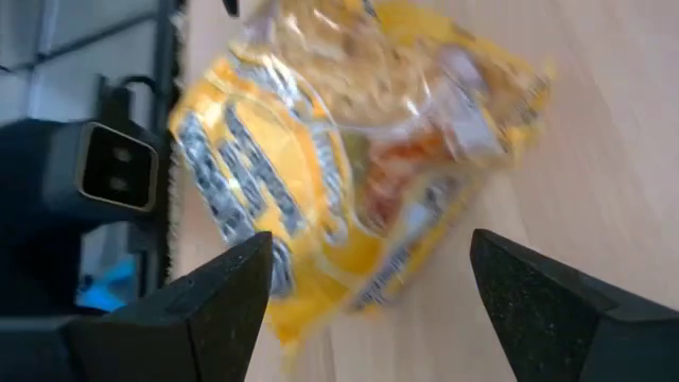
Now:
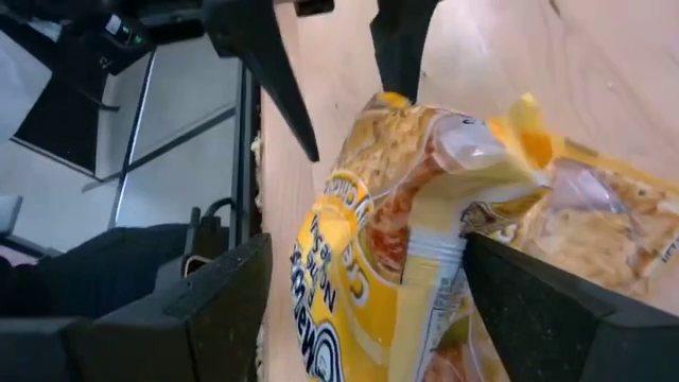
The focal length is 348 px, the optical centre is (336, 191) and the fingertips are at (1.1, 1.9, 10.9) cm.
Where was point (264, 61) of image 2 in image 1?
out of view
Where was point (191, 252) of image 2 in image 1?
[96, 118]
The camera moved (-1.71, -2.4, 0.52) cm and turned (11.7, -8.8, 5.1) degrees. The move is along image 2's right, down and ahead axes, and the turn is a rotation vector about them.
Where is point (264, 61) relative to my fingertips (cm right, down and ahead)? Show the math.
Match in image 1: out of view, so can't triangulate
Depth by eye ≈ 15.2 cm
Right of the camera = (x - centre x) · depth / focal length = (264 - 336) · 15.2 / 348 = -3.1 cm
Down from the camera = (y - centre y) · depth / focal length = (61 - 191) · 15.2 / 348 = -5.7 cm
From the fingertips = (right, down, depth) - fingertips = (-3.1, -5.7, 15.2) - (1.1, 1.9, 10.9) = (-4.2, -7.6, 4.3) cm
If I closed now, would that point be between the fingertips? no
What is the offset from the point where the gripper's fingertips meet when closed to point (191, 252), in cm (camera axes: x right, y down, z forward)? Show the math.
Match in image 1: (96, 118)
Lens distortion: small
Corrected for the turn = (96, 118) rotated by (-11.7, 8.8, -5.1) degrees = (169, 210)
Disparity in y = 210 - 252 = -42 px
Pixels from centre = 210 - 191 = 19 px
Depth = (focal length · move down - pixels from centre · move ahead) / disparity = (348 · (-2.4) - 19 · 0.52) / (-42) = (-835.2 - 9.88) / (-42) = -845.08 / (-42) = 20.1 cm
Right of the camera = (x - centre x) · depth / focal length = (191 - 336) · 20.1 / 348 = -8.4 cm
Down from the camera = (y - centre y) · depth / focal length = (252 - 191) · 20.1 / 348 = 3.5 cm
From the fingertips = (right, down, depth) - fingertips = (-8.4, 3.5, 20.1) - (1.1, 1.9, 10.9) = (-9.5, 1.6, 9.2) cm
If I closed now, would that point be between the fingertips? no
